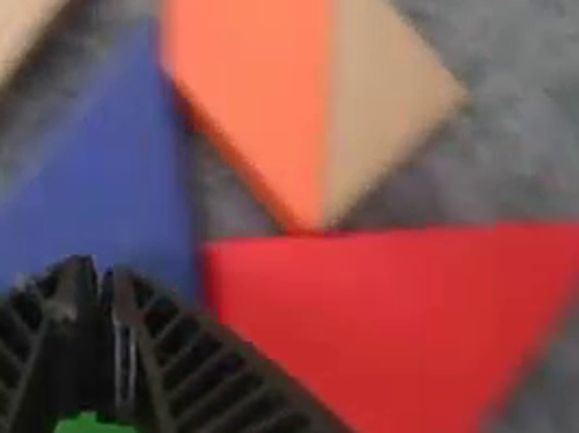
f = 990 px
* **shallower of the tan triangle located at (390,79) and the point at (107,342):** point at (107,342)
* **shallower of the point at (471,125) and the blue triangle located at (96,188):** blue triangle located at (96,188)
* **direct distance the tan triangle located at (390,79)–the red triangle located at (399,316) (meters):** 0.038
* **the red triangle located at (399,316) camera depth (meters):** 0.159
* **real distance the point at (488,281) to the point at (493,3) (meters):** 0.051
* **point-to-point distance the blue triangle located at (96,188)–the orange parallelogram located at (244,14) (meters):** 0.038
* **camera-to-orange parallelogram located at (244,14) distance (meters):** 0.158
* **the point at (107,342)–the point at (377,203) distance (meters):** 0.060
